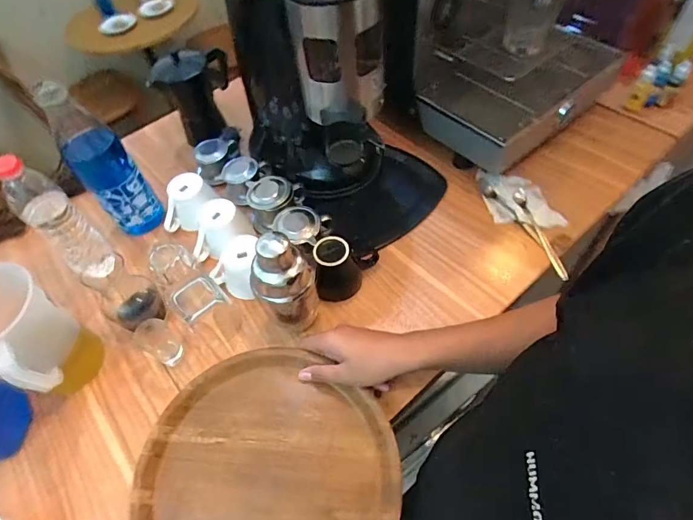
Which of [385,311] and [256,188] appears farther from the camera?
[256,188]

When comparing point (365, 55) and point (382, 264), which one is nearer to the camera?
point (365, 55)

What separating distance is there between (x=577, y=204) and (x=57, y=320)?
77.5 centimetres

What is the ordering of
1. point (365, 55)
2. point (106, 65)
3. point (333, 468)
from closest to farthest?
point (333, 468) < point (365, 55) < point (106, 65)

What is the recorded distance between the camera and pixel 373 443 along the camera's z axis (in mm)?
474

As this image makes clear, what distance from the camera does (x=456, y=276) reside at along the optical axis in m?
0.624

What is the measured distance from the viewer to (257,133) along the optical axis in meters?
0.773

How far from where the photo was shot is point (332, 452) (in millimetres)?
479

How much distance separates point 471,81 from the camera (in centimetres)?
71.4

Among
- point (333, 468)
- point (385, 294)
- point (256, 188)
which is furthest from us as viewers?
point (256, 188)

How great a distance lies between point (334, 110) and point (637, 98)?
0.591 m

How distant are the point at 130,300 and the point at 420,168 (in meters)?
0.525

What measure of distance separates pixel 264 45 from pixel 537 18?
433mm

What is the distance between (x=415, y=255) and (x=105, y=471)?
0.507 metres

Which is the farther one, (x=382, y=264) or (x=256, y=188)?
(x=256, y=188)

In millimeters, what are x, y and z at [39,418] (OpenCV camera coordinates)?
(-408, 211, 542)

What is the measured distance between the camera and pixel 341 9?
457 mm

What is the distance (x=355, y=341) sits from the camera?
0.499 m

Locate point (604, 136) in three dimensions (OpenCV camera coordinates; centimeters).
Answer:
(45.2, -21.6, 72.9)

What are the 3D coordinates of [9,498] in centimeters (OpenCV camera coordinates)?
(-40.0, 28.4, 48.4)

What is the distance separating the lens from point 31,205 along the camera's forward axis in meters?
0.545

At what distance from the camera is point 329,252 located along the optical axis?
57.6 centimetres

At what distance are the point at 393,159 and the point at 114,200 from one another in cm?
47.4
